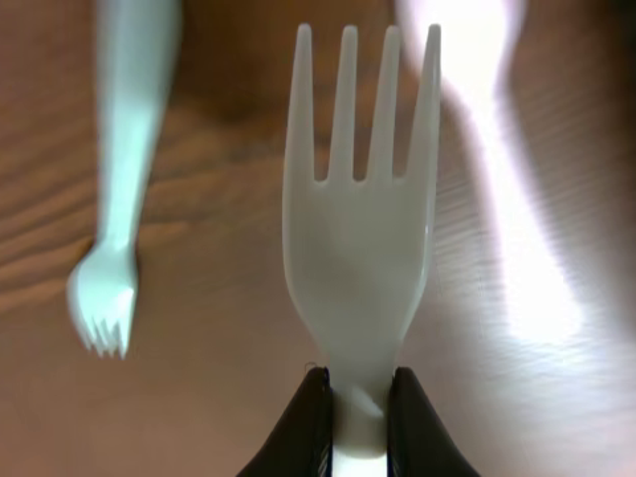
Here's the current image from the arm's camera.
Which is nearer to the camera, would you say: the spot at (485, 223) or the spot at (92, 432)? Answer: The spot at (485, 223).
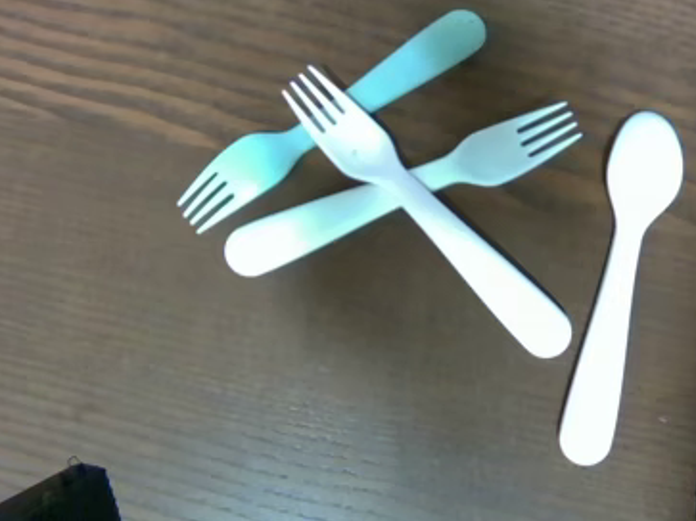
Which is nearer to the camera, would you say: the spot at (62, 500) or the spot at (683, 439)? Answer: The spot at (62, 500).
